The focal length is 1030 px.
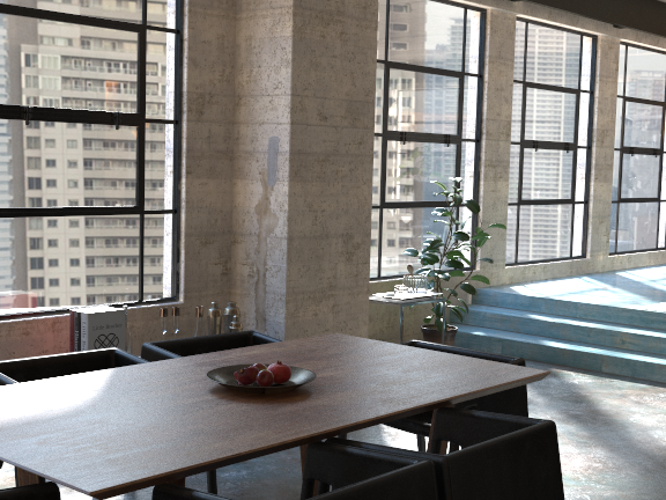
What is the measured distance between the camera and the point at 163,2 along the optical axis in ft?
23.1

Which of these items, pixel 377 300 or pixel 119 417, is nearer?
pixel 119 417

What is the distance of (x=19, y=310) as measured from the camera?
6.42 meters

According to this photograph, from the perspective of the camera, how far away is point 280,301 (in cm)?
729

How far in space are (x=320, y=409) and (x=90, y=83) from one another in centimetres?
370

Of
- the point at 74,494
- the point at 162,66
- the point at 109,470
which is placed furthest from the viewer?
the point at 162,66

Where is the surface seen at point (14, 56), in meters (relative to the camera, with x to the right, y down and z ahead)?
(-1.93, -1.17, 6.26)

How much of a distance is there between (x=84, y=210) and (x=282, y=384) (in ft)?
10.1

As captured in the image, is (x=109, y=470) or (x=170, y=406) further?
(x=170, y=406)

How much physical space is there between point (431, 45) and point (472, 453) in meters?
6.50

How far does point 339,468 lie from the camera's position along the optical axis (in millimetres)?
3423

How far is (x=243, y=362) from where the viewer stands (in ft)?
14.9

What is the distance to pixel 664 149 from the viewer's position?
13113 millimetres

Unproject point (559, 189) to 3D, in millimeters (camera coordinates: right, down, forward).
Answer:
(2485, -667, 11208)

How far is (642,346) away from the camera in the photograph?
8.43 m

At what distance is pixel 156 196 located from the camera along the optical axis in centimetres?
714

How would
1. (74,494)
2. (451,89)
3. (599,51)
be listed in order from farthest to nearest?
(599,51) > (451,89) > (74,494)

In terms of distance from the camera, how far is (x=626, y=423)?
669cm

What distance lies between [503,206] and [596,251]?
2079 mm

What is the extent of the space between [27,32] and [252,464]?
2.96 metres

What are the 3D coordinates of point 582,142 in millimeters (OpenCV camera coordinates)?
(2814, -1207, 11506)

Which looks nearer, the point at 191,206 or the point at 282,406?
the point at 282,406

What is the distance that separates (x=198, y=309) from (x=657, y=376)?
12.1ft
